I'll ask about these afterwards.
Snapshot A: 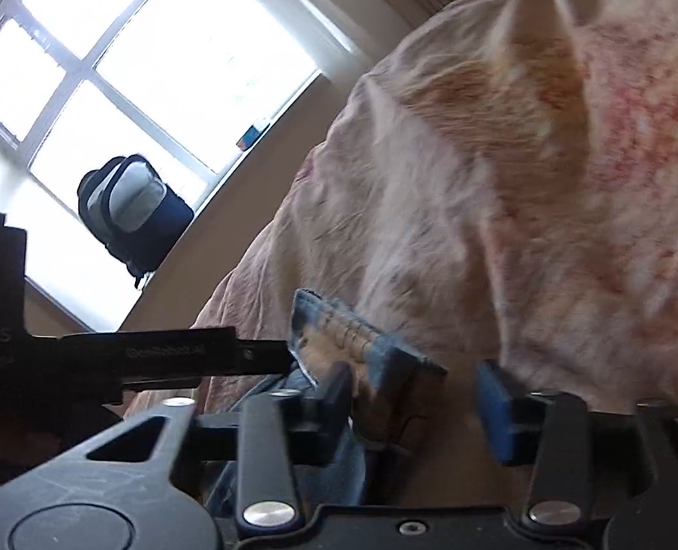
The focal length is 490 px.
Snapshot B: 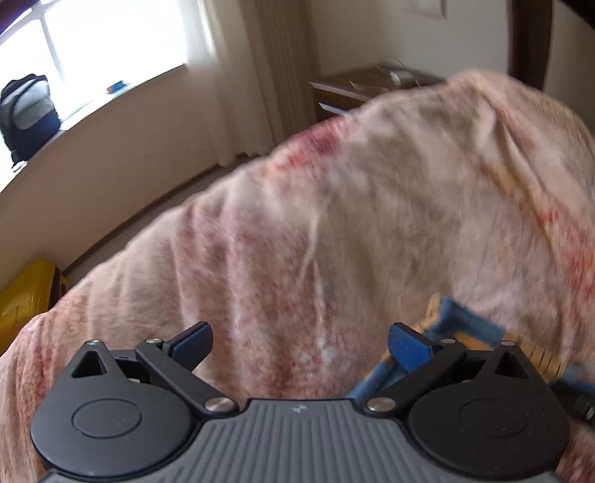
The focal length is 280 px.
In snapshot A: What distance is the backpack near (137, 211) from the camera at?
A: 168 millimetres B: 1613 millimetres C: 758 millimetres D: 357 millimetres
B
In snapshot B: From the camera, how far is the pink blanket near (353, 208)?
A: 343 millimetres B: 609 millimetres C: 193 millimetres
C
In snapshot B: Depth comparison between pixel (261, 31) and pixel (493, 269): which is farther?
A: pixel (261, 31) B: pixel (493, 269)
A
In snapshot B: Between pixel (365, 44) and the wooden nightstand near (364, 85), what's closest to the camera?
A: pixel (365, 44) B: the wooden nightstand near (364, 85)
B
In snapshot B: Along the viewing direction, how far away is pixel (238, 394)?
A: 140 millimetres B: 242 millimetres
A
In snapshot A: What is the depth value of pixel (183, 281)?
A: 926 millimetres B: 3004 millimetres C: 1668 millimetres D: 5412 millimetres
C
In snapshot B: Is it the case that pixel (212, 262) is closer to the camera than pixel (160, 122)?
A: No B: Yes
B
